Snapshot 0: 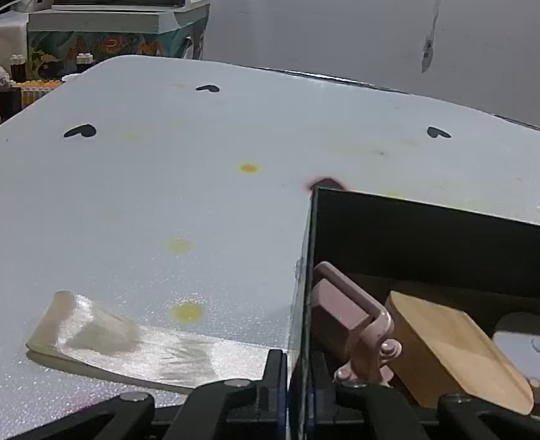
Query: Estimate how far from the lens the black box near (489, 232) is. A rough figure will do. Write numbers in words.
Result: Twenty centimetres
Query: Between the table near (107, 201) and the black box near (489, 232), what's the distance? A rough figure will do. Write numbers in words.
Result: Twenty-three centimetres
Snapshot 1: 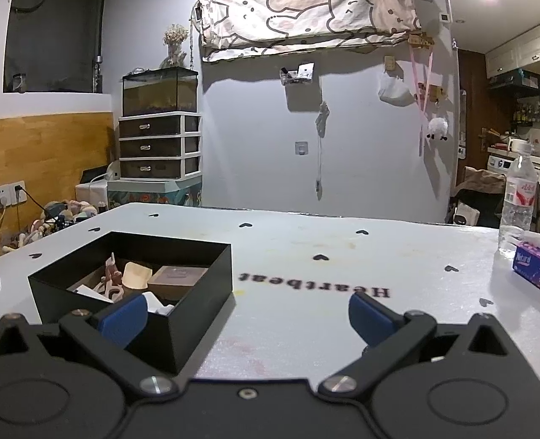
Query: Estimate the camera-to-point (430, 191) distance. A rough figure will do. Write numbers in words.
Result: One hundred nineteen centimetres
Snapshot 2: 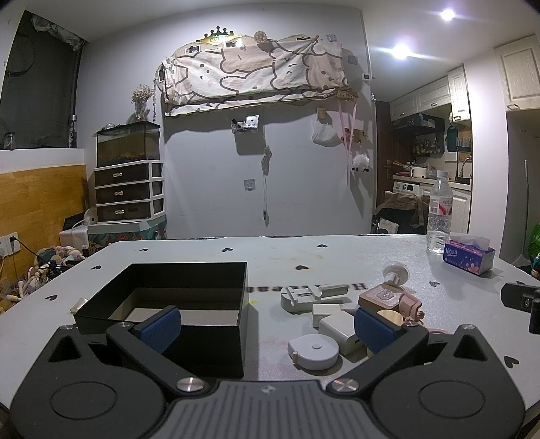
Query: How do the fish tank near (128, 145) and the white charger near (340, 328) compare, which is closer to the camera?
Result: The white charger
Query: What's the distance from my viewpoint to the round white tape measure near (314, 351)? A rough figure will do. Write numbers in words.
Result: Twenty-six centimetres
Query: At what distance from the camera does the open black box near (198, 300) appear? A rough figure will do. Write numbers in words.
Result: Thirty-nine centimetres
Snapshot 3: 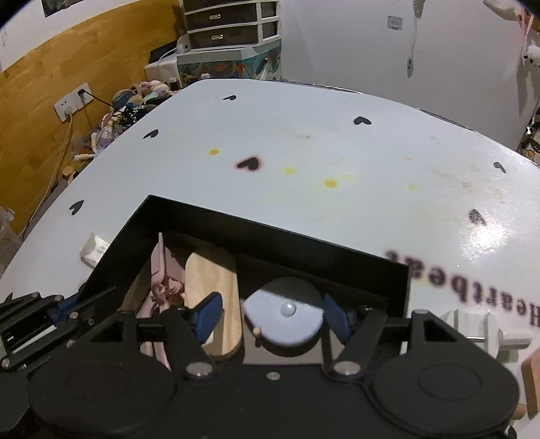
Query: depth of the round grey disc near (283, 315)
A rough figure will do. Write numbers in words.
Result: Seventeen centimetres
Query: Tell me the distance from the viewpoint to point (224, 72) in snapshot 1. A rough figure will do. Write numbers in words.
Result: One hundred twenty-eight centimetres
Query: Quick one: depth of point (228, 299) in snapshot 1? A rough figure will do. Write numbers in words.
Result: Thirty-nine centimetres
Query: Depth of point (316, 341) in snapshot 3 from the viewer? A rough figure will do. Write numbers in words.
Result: Seventeen centimetres
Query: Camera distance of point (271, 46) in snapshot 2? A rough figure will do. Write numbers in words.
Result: One hundred seventeen centimetres
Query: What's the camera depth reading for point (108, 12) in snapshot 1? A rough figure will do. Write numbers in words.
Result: One hundred thirty-two centimetres
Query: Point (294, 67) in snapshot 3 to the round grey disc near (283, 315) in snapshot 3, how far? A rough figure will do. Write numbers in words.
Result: One hundred nine centimetres
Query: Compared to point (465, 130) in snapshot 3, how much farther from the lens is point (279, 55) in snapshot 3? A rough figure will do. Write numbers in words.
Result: Fifty-six centimetres
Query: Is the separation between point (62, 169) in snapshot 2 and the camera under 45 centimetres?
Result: No
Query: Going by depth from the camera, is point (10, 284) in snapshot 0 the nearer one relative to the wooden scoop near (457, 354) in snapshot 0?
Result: No
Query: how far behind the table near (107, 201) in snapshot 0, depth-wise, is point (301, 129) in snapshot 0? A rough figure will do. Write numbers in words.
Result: Thirteen centimetres
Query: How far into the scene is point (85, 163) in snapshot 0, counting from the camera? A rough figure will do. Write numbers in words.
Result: Thirty-four centimetres
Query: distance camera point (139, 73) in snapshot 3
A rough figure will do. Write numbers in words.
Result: Eighty-four centimetres
